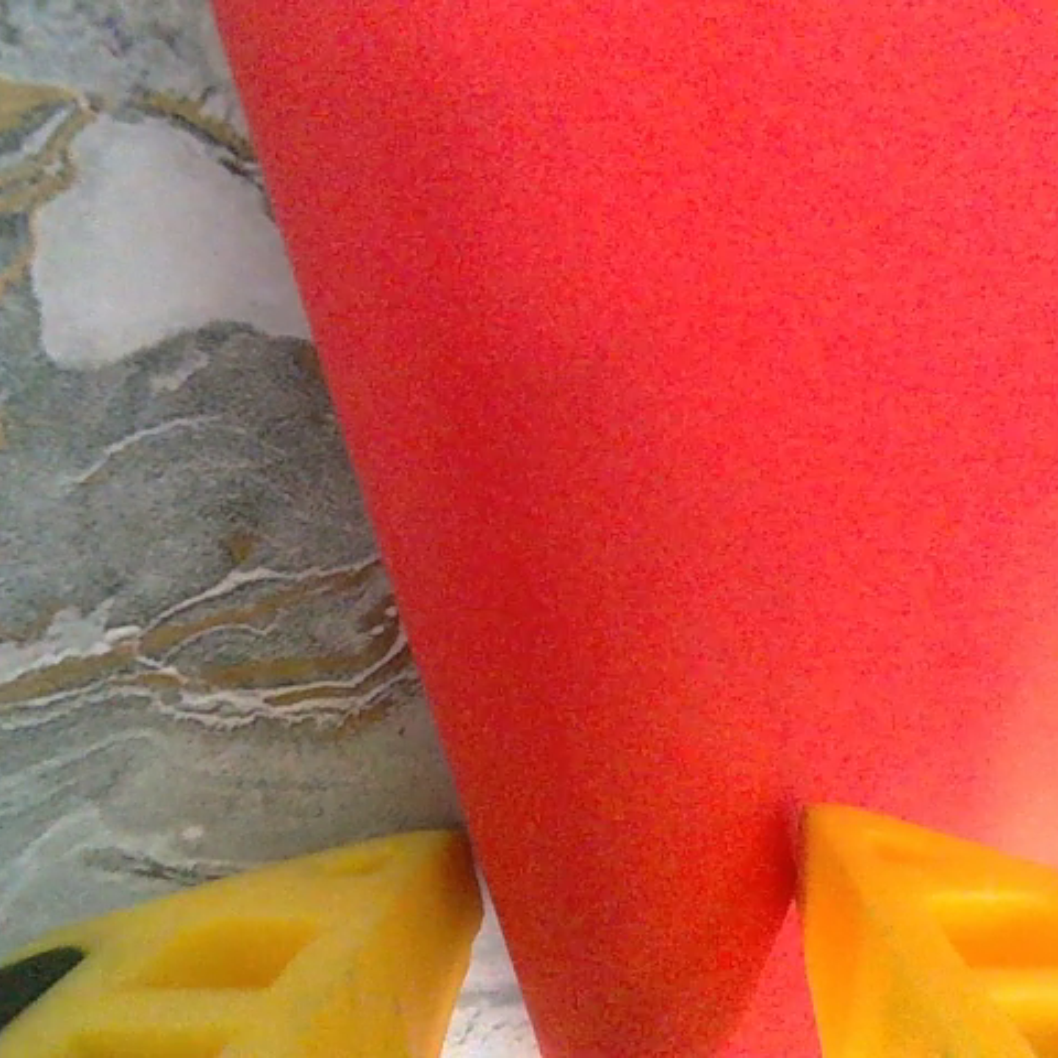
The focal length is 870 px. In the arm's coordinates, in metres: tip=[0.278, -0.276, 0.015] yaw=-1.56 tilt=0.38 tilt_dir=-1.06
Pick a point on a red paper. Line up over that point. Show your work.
Red paper: at (728, 441)
Spot straight below the gripper: (616, 855)
Offset right in the image ≈ 0.010 m
Offset up in the image ≈ 0.045 m
Image right, in the arm's axes = (cos(yaw), sin(yaw)) = (cos(-1.56), sin(-1.56)) = (0.011, -1.000)
Image up, in the arm's axes = (-sin(yaw), cos(yaw)) = (1.000, 0.011)
Move = offset right × image right + offset up × image up = 0.010 × (0.011, -1.000) + 0.045 × (1.000, 0.011) = (0.045, -0.010) m
Target = tip + move = (0.278, -0.276) + (0.045, -0.010) = (0.323, -0.286) m
Length of the move = √(0.045² + (-0.010)²) = 0.046 m
Lined up already (within 0.02 m)? 0.046 ≥ 0.02, so no
